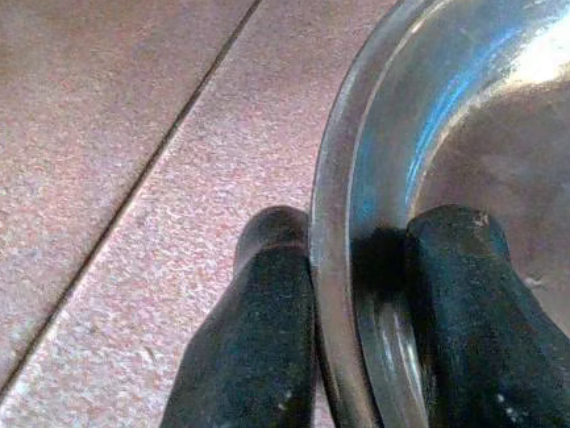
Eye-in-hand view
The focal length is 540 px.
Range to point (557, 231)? Around 117 millimetres
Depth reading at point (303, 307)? Around 72 millimetres
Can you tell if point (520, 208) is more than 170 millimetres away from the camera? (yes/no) No
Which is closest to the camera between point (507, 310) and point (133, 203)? Point (507, 310)
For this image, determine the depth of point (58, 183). Around 124 millimetres
